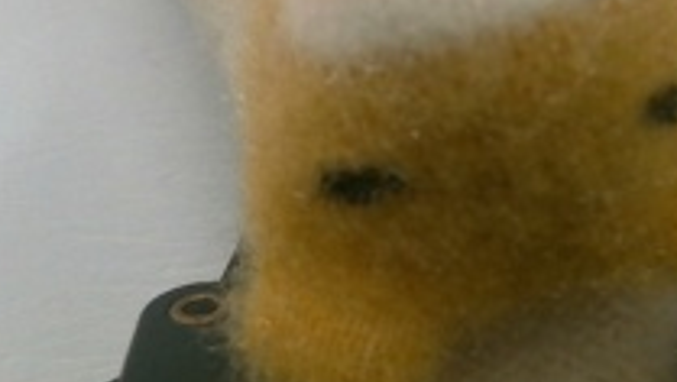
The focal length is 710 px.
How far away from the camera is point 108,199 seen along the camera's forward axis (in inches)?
5.00

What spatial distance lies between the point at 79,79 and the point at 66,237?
0.096ft

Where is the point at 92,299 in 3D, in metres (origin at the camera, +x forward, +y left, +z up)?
(0.122, 0.040, -0.018)

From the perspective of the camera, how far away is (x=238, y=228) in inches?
4.89

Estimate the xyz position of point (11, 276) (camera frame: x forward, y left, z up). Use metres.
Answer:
(0.124, 0.054, -0.014)

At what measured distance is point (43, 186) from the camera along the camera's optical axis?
0.421 ft

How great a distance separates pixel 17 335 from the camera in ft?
0.396

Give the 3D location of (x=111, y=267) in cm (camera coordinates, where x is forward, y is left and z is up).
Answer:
(12.3, 3.8, -1.3)

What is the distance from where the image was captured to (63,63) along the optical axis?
0.135 m

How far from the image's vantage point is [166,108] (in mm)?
132

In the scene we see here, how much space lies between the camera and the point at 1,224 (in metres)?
0.126

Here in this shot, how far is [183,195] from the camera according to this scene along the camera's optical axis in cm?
12.7

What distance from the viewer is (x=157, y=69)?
134 millimetres
